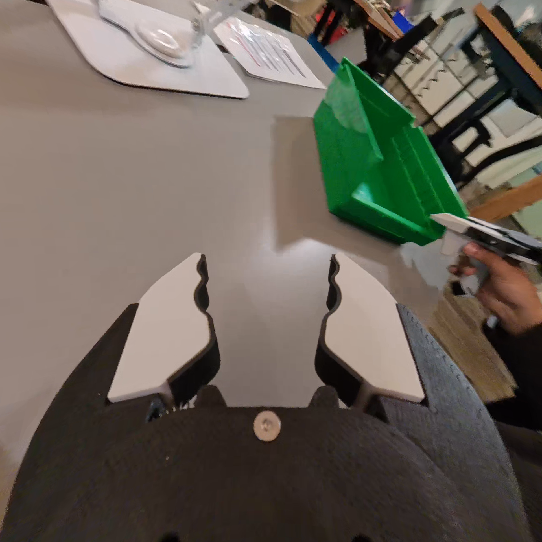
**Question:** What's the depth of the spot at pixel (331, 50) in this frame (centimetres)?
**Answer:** Its depth is about 259.9 centimetres.

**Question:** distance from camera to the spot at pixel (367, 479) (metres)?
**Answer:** About 0.043 metres from the camera.

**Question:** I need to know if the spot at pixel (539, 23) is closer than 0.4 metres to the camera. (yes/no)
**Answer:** No

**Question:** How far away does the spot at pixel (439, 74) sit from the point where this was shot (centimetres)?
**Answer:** Maybe 405.9 centimetres.

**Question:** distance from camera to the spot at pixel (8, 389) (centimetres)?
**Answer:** It's roughly 12.3 centimetres from the lens.

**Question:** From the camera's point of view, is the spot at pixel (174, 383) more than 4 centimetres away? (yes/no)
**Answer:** Yes

